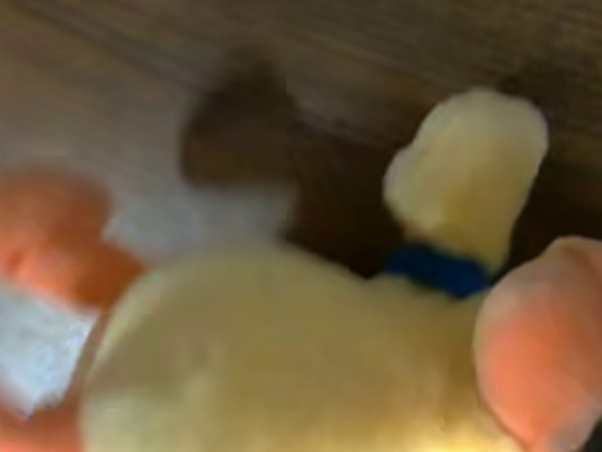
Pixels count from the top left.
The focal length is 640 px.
Tell me the distance from the viewpoint to point column 52, row 164. Answer: ~18.1 cm
From where this photo was taken, how far away is point column 18, row 74? Answer: ~18.0 cm
please estimate depth for point column 589, row 83 Answer: ~12.6 cm
So how far away from us is point column 60, row 423 in this picture? Answer: ~11.5 cm
Roughly how far is point column 52, row 164 from point column 589, row 83 in the actual scene? Answer: ~14.0 cm
Report the point-to-point distance between point column 18, row 74 and point column 150, row 439. Answer: ~12.1 cm
What depth does the camera see point column 150, row 439 at? Answer: ~10.8 cm
Please determine how far apart point column 454, row 247 and point column 336, row 381 are. Answer: ~3.3 cm
